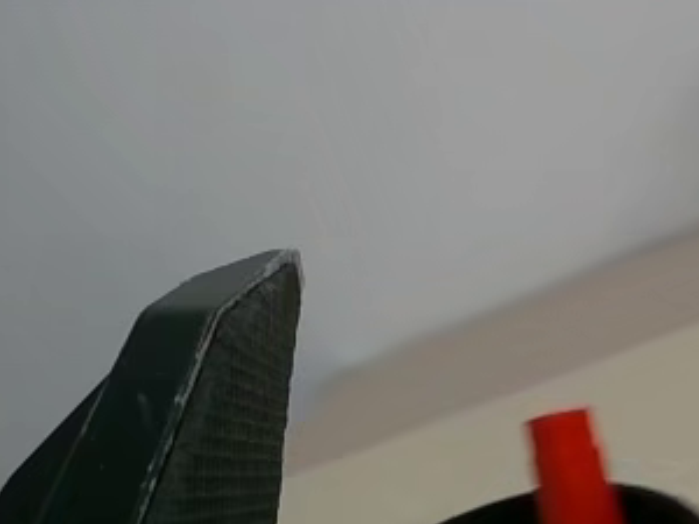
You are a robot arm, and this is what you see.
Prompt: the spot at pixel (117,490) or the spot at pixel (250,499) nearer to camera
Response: The spot at pixel (117,490).

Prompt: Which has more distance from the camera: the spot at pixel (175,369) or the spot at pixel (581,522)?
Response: The spot at pixel (581,522).

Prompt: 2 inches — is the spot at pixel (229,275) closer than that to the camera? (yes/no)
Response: No.

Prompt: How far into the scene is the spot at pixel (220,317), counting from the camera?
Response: Around 3.1 inches.

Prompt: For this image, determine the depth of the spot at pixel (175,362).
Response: Around 2.9 inches.

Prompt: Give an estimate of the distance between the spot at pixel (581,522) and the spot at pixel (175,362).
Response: Around 4.1 inches.

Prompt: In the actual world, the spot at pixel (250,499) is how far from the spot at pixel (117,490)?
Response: Around 0.9 inches.

